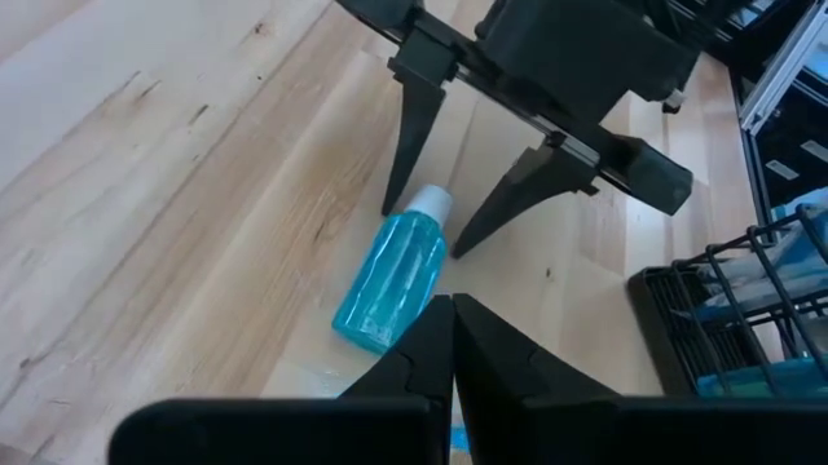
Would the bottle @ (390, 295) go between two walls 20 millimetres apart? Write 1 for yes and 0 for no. 0
